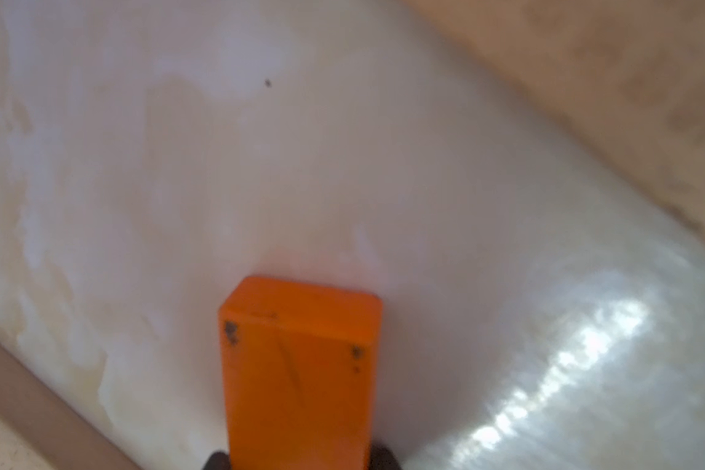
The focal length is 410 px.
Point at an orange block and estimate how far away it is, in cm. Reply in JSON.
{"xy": [297, 332], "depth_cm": 7.2}
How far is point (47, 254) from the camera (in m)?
0.10
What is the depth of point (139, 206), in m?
0.09
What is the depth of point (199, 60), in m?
0.07
